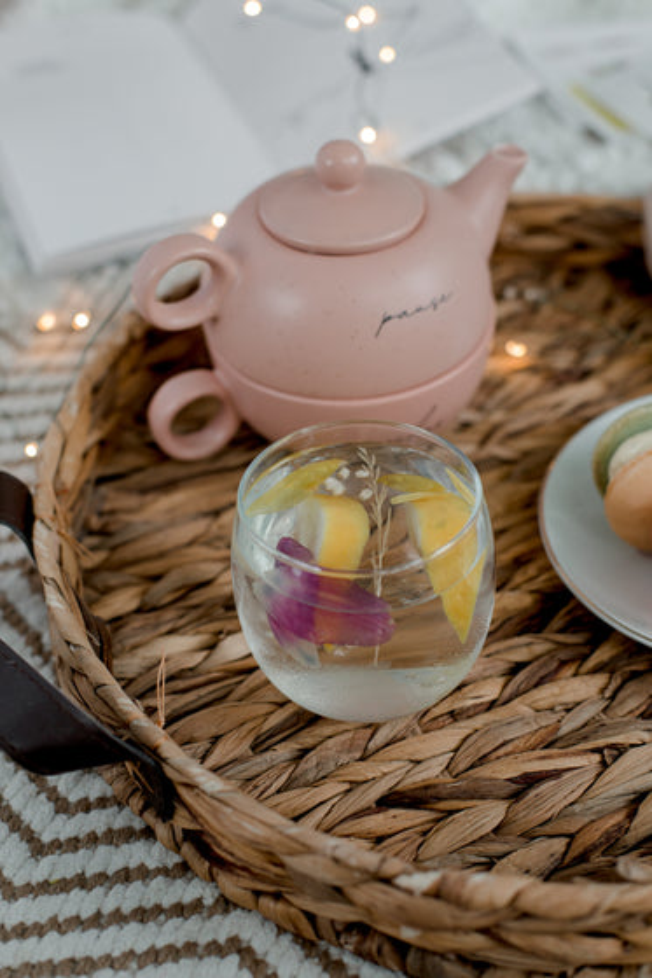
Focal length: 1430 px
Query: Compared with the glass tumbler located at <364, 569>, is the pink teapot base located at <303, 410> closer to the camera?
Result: No
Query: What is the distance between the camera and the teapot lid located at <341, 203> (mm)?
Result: 595
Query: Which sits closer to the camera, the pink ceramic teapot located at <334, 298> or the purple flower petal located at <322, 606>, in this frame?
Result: purple flower petal
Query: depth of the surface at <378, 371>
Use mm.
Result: 598
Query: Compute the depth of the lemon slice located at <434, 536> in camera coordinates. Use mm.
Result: 510
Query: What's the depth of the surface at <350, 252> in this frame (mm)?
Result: 587
